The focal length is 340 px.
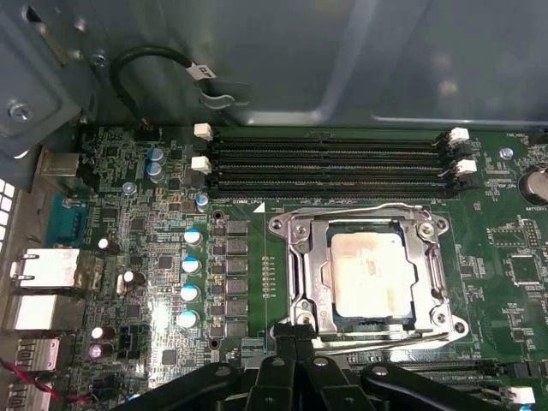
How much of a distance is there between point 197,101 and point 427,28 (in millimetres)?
119

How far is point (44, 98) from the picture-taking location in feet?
0.43

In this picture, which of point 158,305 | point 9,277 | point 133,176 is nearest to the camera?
point 9,277

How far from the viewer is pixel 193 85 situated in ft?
0.58

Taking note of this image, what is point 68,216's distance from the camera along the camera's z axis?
176 mm

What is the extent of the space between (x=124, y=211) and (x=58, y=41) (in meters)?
0.09

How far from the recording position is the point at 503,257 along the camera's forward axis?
0.631 feet

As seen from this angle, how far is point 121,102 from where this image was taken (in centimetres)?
18.3

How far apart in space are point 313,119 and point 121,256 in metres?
0.14

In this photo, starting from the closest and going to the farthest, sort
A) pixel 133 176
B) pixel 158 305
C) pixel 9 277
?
pixel 9 277 → pixel 158 305 → pixel 133 176

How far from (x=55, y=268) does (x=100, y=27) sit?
10.5cm

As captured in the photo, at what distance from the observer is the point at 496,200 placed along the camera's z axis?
0.20 meters

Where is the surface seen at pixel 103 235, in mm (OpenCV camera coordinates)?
(-92, 14, 182)

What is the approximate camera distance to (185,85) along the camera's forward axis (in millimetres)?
176

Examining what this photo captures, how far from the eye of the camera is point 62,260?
148 mm

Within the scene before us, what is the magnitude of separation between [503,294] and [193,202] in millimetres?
180

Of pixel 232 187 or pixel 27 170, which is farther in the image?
pixel 232 187

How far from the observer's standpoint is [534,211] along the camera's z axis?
20.3 cm

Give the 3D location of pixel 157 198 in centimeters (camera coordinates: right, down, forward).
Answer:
(-6.5, -0.6, 19.1)

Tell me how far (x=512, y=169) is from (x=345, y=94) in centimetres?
12.0

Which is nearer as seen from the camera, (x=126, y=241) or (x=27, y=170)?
(x=27, y=170)

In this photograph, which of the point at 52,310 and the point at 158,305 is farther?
the point at 158,305

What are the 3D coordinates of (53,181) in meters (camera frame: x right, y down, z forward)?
(-0.112, -0.014, 0.170)
